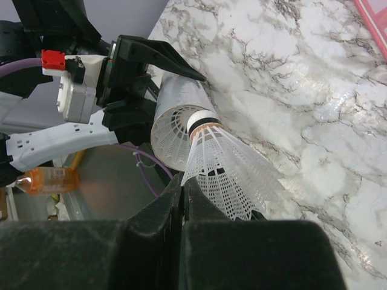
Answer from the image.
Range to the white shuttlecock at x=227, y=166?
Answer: 15.1 centimetres
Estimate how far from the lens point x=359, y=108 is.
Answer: 35.0 centimetres
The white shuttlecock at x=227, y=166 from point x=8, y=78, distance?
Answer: 29.3 centimetres
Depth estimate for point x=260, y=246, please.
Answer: 3.2 centimetres
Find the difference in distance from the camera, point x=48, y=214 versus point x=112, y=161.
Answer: 142.4 centimetres
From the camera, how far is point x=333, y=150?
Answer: 36.7 centimetres
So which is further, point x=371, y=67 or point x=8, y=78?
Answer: Point x=371, y=67
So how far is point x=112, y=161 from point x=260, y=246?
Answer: 74.7 centimetres
